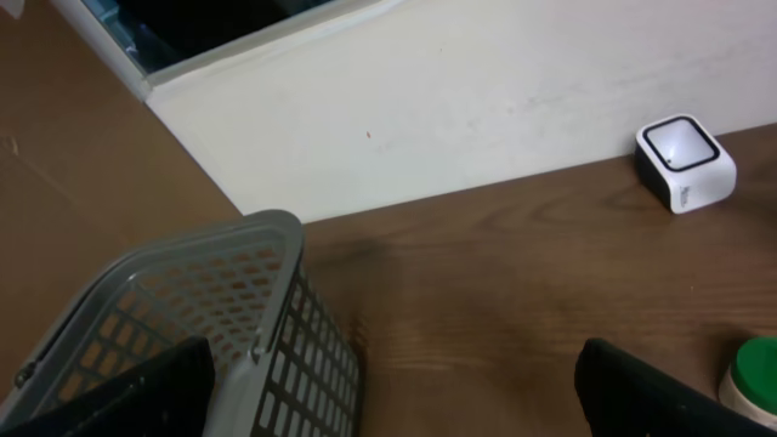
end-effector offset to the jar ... Right: 30.8 cm, down: 20.4 cm, forward: 17.0 cm.
